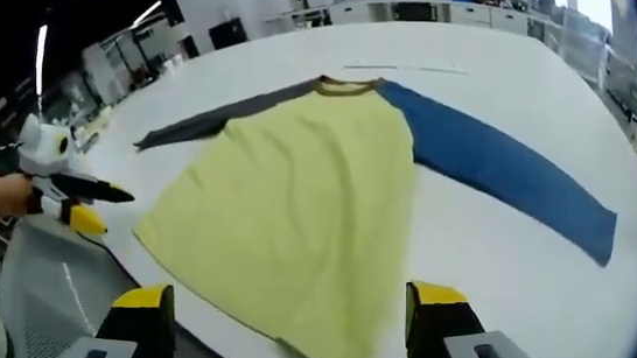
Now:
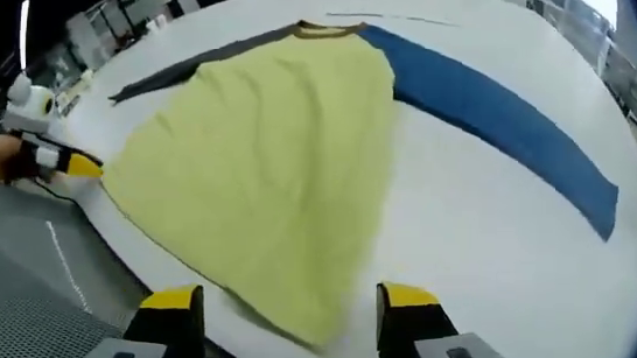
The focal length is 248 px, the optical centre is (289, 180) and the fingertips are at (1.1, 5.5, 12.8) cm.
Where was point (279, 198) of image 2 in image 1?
[312, 260]
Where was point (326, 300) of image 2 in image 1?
[360, 341]
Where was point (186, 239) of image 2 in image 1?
[227, 294]
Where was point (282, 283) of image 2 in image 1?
[325, 333]
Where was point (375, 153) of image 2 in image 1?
[399, 218]
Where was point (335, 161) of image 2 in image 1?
[362, 223]
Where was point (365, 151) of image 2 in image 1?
[391, 216]
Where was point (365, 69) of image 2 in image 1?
[386, 130]
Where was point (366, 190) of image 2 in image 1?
[392, 250]
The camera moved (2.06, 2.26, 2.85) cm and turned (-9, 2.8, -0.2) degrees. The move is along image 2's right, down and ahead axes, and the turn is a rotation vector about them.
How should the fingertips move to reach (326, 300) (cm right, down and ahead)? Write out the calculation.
In image 1: (360, 341)
Lens distortion: too large to triangulate
Depth ≈ 12.6 cm
Right of the camera ≈ 2.1 cm
Down from the camera ≈ 6.8 cm
From the fingertips = (right, down, depth) - fingertips = (2.1, 6.8, 12.6) - (1.1, 5.5, 12.8) = (1.0, 1.3, -0.2) cm
Would the fingertips close on that exact spot? maybe
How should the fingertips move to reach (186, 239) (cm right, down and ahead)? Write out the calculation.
In image 1: (227, 294)
Lens distortion: too large to triangulate
Depth ≈ 18.2 cm
Right of the camera ≈ -8.3 cm
Down from the camera ≈ 4.8 cm
From the fingertips = (right, down, depth) - fingertips = (-8.3, 4.8, 18.2) - (1.1, 5.5, 12.8) = (-9.4, -0.7, 5.4) cm
Would the fingertips close on that exact spot? no
